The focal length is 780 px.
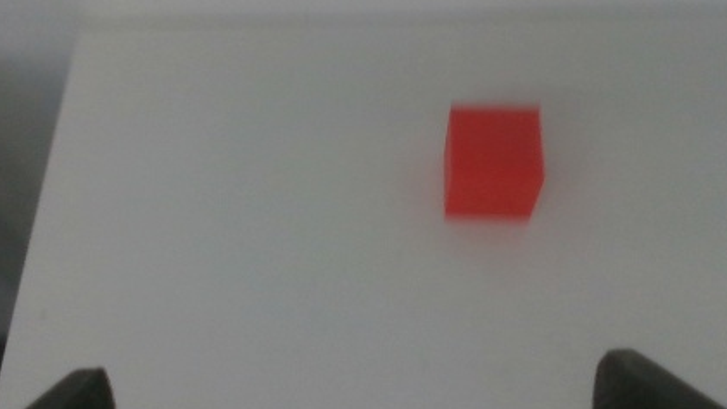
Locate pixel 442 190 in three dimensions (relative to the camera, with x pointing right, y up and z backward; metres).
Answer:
(0.051, 0.009, -0.502)

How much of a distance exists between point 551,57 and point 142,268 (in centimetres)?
31.8

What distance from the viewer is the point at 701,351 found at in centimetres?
44.2

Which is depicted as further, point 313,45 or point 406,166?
point 313,45

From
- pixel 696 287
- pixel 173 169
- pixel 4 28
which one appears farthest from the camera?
pixel 4 28

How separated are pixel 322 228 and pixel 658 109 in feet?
0.792

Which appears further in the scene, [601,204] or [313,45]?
[313,45]

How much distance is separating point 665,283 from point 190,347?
0.280 meters

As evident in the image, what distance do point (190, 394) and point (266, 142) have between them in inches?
7.02

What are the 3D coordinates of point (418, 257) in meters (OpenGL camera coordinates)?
(0.034, -0.033, -0.476)

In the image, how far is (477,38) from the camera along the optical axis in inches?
22.67

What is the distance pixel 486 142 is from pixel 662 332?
147 mm

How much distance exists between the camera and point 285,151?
1.720ft

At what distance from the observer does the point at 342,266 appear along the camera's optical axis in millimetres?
475

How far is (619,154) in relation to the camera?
51.5 cm

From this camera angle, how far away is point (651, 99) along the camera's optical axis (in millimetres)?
541

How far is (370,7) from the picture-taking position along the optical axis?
56.7 cm

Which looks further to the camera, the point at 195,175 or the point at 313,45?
the point at 313,45

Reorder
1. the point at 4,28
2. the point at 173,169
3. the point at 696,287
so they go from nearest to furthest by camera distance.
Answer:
the point at 696,287
the point at 173,169
the point at 4,28

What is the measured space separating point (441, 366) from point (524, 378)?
0.046 m

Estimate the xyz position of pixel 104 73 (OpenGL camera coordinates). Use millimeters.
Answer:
(-190, 96, -572)

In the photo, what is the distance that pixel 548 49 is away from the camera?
56.9cm

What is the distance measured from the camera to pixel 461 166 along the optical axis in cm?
45.2
